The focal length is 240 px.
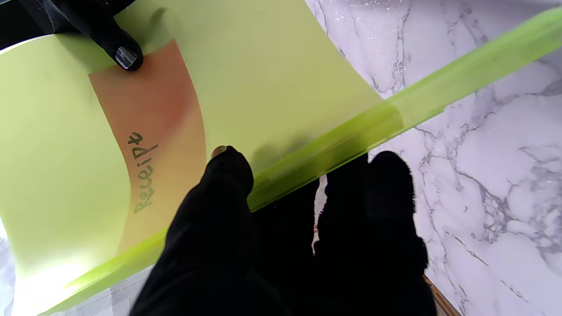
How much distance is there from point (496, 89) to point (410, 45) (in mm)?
82

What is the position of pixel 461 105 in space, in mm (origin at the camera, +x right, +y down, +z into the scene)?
(153, -51, 196)

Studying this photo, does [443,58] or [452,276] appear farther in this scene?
[452,276]

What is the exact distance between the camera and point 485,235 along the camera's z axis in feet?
0.770

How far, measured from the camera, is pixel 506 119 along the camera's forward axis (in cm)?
16.9

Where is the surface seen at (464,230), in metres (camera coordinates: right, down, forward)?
(0.204, 0.068, 0.258)

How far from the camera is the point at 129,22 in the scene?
20.5cm

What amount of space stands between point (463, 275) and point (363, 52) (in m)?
0.298

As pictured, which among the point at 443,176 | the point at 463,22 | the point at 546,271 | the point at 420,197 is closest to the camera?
the point at 463,22

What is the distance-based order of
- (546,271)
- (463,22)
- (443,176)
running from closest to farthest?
(463,22) → (546,271) → (443,176)

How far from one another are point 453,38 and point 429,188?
0.548ft

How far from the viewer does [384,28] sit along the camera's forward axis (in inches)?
9.19

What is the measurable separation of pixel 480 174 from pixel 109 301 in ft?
2.506

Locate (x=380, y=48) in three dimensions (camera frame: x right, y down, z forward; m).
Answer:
(0.111, -0.126, 0.252)

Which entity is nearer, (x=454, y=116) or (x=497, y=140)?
(x=497, y=140)

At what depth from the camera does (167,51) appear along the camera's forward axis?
7.53 inches

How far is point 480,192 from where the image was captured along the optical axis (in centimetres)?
21.7

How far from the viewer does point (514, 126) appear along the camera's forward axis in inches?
6.55

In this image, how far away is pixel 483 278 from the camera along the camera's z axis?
262mm

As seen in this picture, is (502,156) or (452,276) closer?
(502,156)

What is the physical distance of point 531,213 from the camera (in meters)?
0.182

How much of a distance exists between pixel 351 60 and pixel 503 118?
183 millimetres

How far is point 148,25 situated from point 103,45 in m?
0.040
